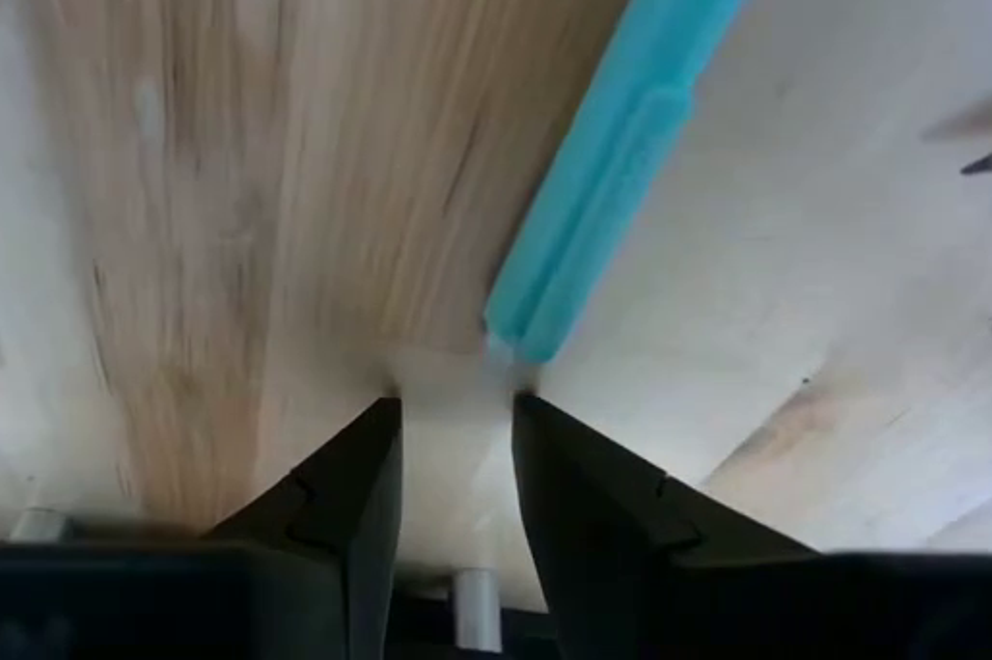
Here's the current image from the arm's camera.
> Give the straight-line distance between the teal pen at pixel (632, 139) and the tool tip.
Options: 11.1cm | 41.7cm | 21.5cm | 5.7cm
5.7cm
